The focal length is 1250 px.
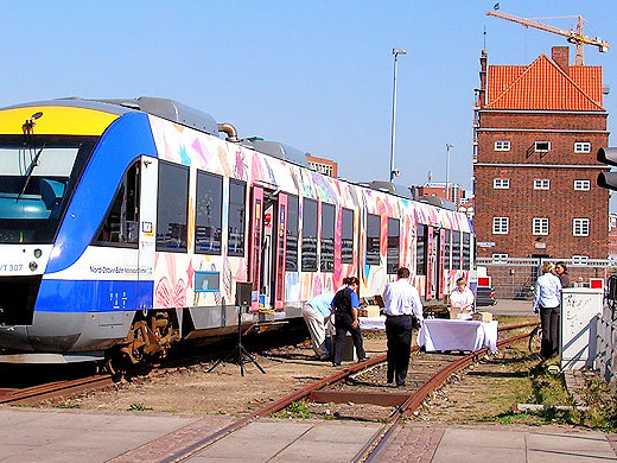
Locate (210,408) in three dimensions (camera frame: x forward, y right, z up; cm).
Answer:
(1435, -113, -204)

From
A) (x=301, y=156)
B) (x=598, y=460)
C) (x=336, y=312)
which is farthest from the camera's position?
(x=301, y=156)

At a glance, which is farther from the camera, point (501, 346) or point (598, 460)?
point (501, 346)

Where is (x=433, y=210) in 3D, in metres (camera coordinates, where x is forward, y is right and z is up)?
(37.56, 3.73, 0.62)

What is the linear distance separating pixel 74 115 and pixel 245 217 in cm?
525

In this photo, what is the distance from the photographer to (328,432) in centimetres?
1204

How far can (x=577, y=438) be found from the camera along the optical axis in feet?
39.6

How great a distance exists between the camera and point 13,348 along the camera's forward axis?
46.6 ft

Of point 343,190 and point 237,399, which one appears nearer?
point 237,399

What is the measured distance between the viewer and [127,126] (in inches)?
600

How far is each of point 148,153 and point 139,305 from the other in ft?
6.30

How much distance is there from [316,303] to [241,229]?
3723 mm

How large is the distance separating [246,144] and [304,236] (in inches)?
110

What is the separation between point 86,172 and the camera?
1439cm

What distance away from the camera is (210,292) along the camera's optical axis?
18.2 m

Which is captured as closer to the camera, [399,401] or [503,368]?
[399,401]

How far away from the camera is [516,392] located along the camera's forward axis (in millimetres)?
17395

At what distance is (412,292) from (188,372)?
393cm

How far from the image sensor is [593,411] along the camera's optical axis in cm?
1362

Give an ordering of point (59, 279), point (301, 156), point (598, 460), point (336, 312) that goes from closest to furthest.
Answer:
1. point (598, 460)
2. point (59, 279)
3. point (336, 312)
4. point (301, 156)

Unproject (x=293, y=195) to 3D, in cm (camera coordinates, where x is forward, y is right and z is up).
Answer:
(2280, -27, 66)

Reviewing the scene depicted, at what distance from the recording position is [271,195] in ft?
69.6

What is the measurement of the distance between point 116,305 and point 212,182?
3.78m
